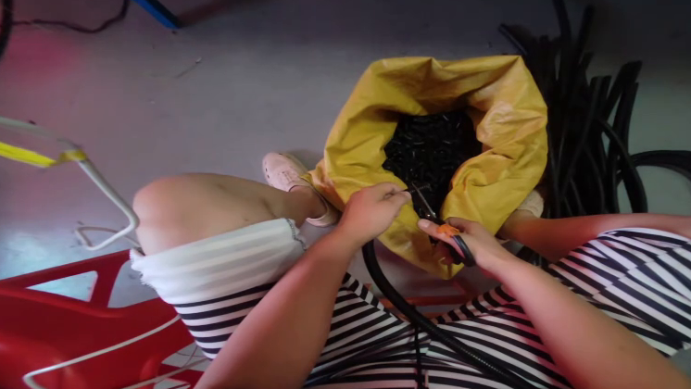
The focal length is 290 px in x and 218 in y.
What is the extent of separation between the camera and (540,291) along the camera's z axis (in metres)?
0.260

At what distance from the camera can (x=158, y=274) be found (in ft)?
1.005

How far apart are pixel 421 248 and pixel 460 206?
0.493ft

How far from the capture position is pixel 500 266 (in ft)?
0.983

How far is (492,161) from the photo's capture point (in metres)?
0.554

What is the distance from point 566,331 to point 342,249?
0.254 m

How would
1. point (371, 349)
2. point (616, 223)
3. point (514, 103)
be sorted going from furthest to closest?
1. point (514, 103)
2. point (616, 223)
3. point (371, 349)

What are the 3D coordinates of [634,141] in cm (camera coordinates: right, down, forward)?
(72.1, -18.5, 67.6)

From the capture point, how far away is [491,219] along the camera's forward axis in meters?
0.614

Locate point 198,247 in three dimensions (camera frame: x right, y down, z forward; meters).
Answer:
(-0.136, 0.067, 0.298)

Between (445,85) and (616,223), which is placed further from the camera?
(445,85)

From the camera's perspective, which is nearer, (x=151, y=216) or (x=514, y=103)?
(x=151, y=216)

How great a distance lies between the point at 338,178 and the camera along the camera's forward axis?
0.525 m

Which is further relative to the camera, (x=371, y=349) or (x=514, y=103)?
(x=514, y=103)

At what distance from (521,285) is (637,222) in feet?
0.676

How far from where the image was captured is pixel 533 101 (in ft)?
1.713

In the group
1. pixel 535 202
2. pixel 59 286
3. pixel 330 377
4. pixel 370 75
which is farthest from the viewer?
pixel 59 286

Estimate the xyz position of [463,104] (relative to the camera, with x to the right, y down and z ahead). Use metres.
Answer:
(0.266, -0.260, 0.691)

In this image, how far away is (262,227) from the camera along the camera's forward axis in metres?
0.336

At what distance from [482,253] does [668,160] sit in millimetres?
808

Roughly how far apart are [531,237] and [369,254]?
353mm

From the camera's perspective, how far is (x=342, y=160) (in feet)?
1.911

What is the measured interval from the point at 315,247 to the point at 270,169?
521 millimetres
